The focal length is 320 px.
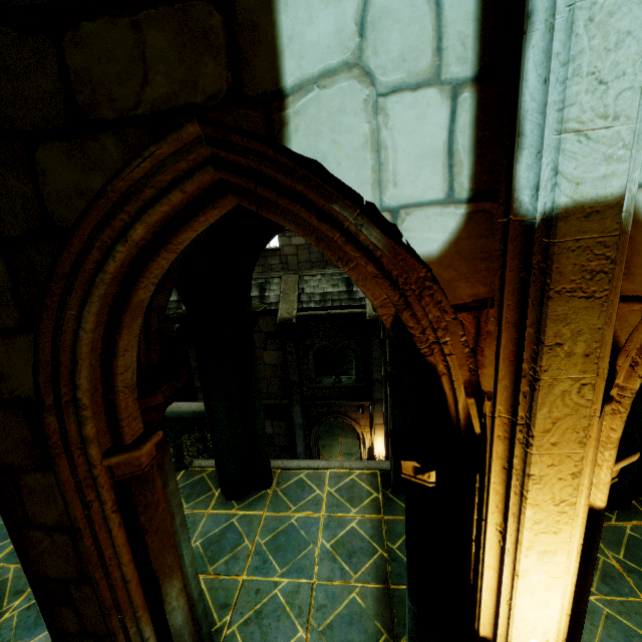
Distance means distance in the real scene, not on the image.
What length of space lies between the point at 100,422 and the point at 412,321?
82.1 inches

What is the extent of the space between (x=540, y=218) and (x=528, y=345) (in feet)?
1.73

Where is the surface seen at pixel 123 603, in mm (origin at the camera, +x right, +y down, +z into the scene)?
(-1458, 2089, 2375)

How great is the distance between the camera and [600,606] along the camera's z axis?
3.63 meters

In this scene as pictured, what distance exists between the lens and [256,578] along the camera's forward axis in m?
4.22

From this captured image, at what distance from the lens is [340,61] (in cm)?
127

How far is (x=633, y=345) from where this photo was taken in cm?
144

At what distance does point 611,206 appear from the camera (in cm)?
118

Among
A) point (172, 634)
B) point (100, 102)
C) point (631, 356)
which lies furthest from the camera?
point (172, 634)

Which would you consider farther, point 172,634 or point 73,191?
point 172,634

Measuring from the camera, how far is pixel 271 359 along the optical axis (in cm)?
1491

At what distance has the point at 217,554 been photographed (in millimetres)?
4578

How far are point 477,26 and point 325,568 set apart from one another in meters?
5.40

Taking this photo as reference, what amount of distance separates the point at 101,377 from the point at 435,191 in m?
2.22

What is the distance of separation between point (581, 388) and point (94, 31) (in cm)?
254

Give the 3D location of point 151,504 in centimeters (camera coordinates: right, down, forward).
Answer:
(-124, 134, 235)

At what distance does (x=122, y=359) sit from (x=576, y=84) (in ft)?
8.43

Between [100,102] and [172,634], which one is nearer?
[100,102]

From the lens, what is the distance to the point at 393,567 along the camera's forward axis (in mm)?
4219

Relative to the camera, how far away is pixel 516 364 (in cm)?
146

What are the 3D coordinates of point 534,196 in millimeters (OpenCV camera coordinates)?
(839, -491, 1263)

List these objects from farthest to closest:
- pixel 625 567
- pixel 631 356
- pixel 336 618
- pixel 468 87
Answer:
pixel 625 567 > pixel 336 618 > pixel 631 356 > pixel 468 87
